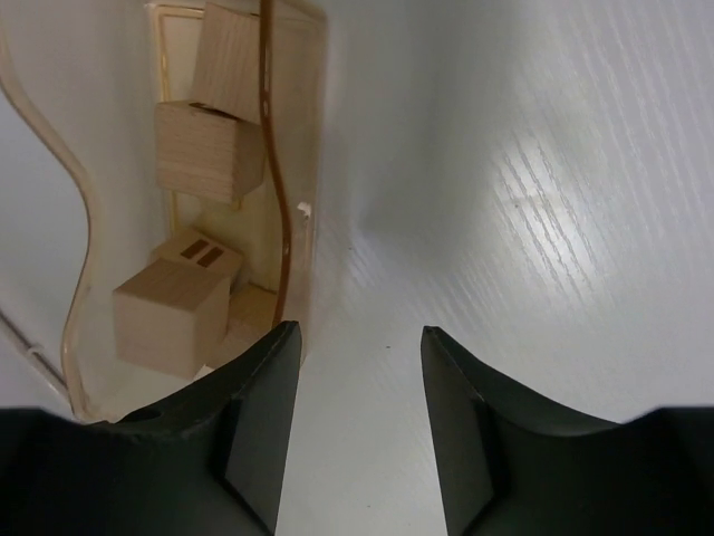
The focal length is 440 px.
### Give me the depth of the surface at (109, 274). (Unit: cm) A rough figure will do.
22 cm

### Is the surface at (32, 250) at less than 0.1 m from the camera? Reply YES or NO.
NO

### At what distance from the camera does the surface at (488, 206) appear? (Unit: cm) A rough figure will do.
17 cm

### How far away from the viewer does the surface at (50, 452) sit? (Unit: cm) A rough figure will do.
4 cm

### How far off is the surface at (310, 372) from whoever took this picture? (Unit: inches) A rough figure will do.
9 in

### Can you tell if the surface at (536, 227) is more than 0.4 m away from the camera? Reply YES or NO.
NO

